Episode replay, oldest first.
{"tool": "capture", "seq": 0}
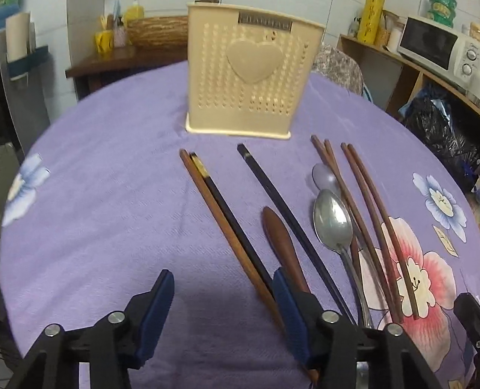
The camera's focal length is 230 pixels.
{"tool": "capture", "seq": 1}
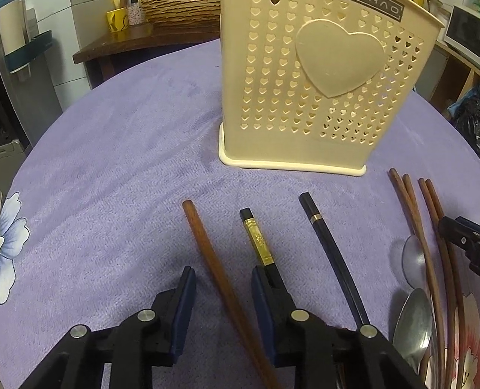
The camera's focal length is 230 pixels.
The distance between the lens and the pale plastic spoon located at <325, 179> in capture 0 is 220 millimeters.
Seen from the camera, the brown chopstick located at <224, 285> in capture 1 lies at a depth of 119 millimeters.
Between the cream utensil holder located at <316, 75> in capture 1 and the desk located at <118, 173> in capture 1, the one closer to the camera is the cream utensil holder.
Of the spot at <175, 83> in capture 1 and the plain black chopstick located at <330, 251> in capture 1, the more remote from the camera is the spot at <175, 83> in capture 1.
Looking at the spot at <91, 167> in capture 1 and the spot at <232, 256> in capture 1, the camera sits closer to the spot at <232, 256> in capture 1.
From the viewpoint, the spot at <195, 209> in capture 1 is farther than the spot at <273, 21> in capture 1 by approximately 58 millimeters.
